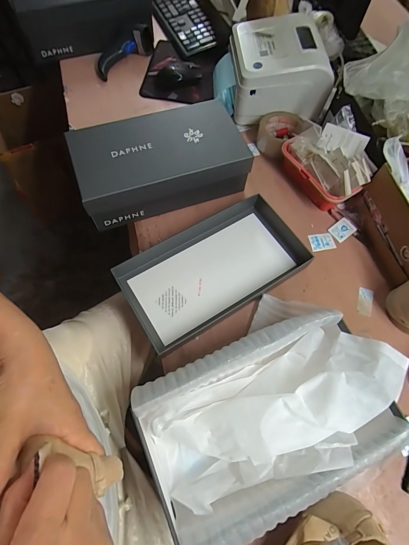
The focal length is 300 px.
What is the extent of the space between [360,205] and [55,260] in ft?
3.757

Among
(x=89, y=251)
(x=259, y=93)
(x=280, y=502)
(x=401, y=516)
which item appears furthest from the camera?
(x=89, y=251)

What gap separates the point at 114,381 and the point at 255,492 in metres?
0.254

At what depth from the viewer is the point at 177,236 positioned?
519 millimetres

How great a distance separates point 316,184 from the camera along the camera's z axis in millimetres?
545

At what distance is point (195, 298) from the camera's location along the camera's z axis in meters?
0.503

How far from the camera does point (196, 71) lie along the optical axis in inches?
27.84

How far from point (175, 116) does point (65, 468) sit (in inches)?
21.46

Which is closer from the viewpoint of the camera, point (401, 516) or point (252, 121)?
point (401, 516)

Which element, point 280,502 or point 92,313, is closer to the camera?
point 280,502

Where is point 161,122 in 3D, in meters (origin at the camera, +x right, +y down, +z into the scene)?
(-0.078, -0.269, 0.537)

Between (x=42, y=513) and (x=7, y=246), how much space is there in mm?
1395

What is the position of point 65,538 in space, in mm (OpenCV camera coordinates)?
(-84, 160, 179)

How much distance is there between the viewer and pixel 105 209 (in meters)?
0.492

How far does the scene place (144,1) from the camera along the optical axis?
28.07 inches

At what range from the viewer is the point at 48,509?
7.12 inches

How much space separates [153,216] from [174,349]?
0.834 ft

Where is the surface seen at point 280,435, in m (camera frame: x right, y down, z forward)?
(0.087, 0.185, 0.339)

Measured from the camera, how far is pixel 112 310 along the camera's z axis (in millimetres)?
529

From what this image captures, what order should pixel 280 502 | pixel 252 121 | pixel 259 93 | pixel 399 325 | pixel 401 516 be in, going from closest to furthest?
pixel 280 502
pixel 401 516
pixel 399 325
pixel 259 93
pixel 252 121

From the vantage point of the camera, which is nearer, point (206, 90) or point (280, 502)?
point (280, 502)

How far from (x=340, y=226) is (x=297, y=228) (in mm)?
83

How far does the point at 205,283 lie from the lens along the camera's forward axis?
0.515 meters
